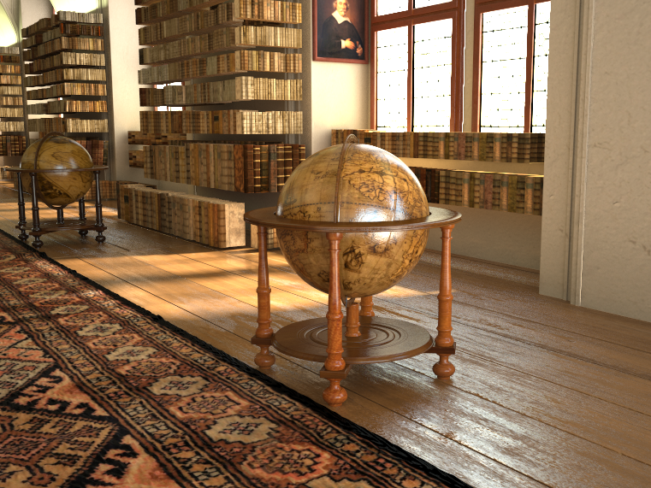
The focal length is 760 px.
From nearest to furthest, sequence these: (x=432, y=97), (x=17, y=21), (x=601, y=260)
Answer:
(x=601, y=260) < (x=432, y=97) < (x=17, y=21)

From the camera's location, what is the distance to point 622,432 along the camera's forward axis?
3.68 m

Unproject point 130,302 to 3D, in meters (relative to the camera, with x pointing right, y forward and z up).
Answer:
(-1.65, 6.47, -0.49)

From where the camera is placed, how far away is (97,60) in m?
15.9

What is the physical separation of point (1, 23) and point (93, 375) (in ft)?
72.3

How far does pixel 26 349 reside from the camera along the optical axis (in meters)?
5.09

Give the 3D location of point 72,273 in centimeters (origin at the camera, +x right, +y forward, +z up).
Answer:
(-257, 779, -30)

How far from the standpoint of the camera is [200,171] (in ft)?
34.3

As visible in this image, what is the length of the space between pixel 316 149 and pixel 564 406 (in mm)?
6311

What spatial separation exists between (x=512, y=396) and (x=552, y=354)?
2.96ft

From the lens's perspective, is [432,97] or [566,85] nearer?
[566,85]

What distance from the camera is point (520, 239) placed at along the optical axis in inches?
319

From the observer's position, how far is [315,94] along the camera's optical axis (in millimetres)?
9711

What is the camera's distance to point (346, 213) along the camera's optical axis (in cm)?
404

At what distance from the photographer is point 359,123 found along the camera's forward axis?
399 inches

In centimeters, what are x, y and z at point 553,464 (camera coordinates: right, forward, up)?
(101, 332, -98)

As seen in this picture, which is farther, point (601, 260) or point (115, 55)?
point (115, 55)

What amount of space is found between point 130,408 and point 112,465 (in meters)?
0.70

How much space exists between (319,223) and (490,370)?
5.04 feet

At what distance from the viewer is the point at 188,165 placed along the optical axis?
35.4 feet

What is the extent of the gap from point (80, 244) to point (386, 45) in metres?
4.70

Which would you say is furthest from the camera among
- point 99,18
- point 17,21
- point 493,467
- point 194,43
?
point 17,21

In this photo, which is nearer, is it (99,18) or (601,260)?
(601,260)
